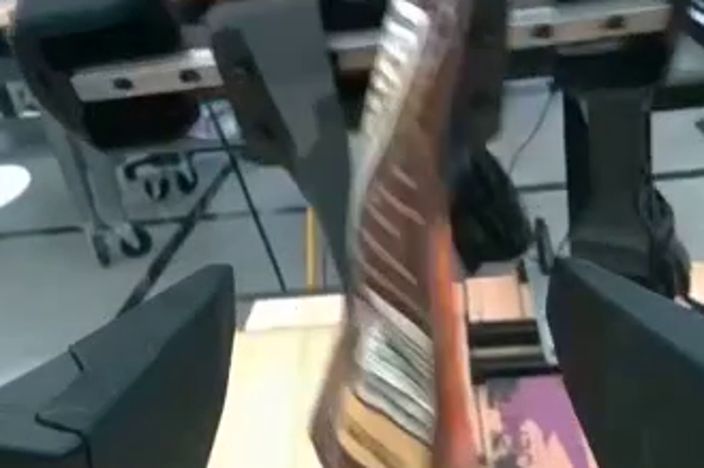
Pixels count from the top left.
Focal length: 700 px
horizontal and vertical gripper correction for the packet = 0.1cm left, then 3.0cm down
approach-axis distance from fingertips to the packet = 0.7cm
